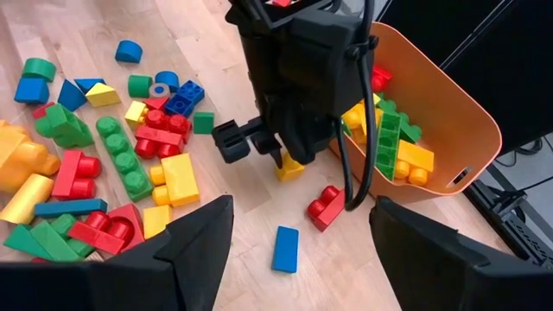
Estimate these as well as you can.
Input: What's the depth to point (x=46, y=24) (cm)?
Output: About 48.1 cm.
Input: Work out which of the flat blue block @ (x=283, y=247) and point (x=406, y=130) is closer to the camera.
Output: The flat blue block @ (x=283, y=247).
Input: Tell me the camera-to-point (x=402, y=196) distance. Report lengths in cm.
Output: About 38.4 cm.
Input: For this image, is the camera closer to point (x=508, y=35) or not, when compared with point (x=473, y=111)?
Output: No.
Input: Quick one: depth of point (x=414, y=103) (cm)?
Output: About 47.0 cm.
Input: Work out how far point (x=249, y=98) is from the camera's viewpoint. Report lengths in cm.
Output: About 49.0 cm.
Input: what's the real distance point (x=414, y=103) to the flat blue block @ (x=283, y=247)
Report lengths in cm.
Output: About 32.3 cm.
